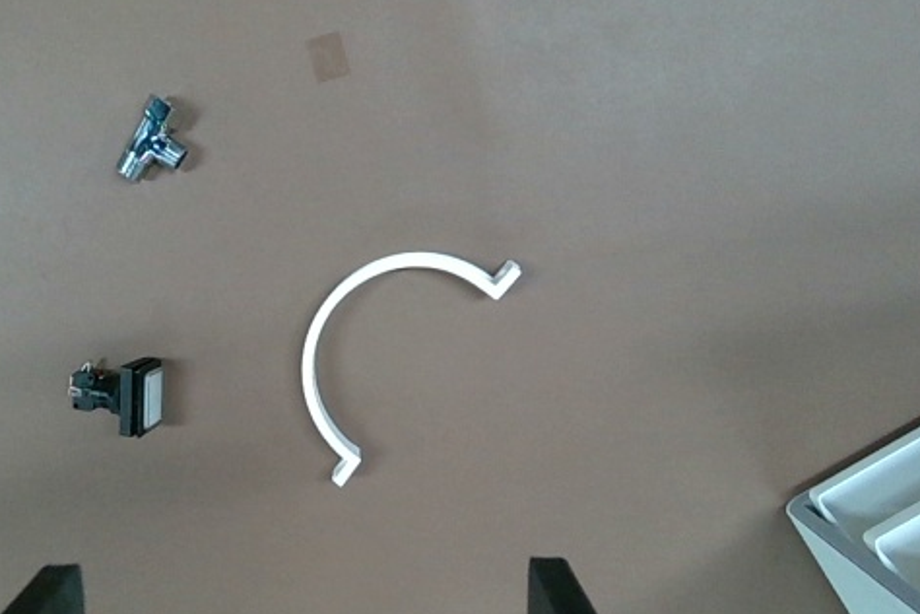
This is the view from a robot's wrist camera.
The white curved clip, relative to the gripper: left side or right side?
a: right
b: left
a: right
How far must the end effector move forward until its tips are level with the white curved clip?
a: 35.5 cm
b: 23.0 cm
a: 35.5 cm
From the gripper's perspective, how far above or below its aim is the white curved clip?
a: down 3.6 cm
b: up 3.6 cm
b: up 3.6 cm
